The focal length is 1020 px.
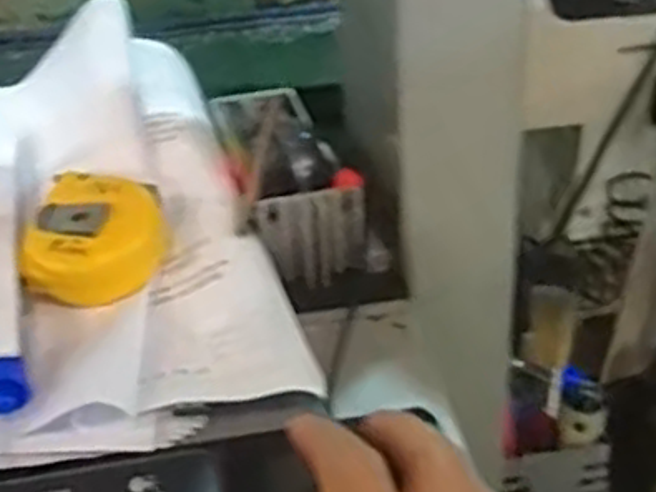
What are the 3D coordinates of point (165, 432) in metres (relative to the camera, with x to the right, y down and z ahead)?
(-0.069, 0.079, 0.425)

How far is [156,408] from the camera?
16.90 inches

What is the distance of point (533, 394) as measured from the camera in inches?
25.26

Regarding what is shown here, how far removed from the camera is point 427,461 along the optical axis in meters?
0.337

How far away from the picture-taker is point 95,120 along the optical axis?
569 millimetres

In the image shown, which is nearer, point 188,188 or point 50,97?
point 188,188

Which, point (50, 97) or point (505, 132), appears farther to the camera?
point (50, 97)

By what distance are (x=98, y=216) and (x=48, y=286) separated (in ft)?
0.134

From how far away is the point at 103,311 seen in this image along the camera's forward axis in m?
0.485

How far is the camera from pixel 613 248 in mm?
1960

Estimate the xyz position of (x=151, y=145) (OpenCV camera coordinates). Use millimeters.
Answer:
(-96, -54, 561)

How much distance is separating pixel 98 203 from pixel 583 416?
1.067 ft

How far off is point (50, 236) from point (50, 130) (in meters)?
0.135

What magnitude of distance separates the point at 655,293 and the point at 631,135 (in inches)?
10.98

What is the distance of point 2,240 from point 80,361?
0.299 ft

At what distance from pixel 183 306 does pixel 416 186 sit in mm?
127

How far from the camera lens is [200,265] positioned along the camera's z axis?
49.5 centimetres

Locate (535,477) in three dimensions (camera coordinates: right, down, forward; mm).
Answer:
(132, 148, 646)

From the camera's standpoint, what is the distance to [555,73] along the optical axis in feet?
5.595

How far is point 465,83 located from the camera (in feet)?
1.568
